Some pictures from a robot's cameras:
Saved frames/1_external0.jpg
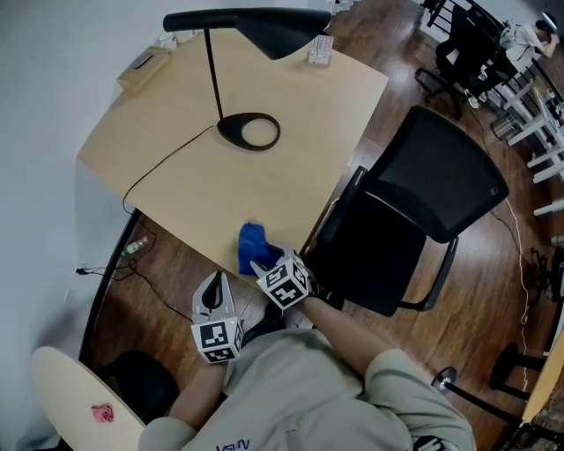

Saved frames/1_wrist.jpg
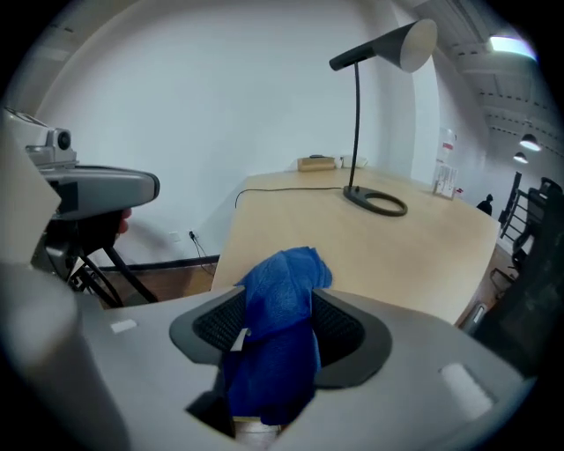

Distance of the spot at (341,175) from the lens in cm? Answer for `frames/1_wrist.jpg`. 68.0 centimetres
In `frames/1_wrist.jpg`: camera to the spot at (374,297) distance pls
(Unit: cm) 12.6 centimetres
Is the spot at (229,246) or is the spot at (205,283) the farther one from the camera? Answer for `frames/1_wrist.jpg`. the spot at (205,283)
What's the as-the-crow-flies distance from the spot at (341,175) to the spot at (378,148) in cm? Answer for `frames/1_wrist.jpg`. 71.8 centimetres
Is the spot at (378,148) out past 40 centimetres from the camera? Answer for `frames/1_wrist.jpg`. yes
